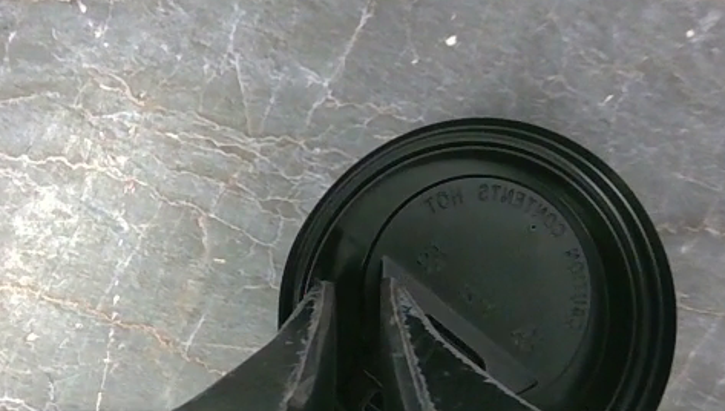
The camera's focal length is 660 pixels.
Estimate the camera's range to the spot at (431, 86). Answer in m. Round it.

0.17m

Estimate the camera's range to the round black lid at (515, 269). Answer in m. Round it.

0.16m

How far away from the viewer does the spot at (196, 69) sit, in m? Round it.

0.17m

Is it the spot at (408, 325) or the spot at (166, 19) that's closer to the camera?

the spot at (408, 325)

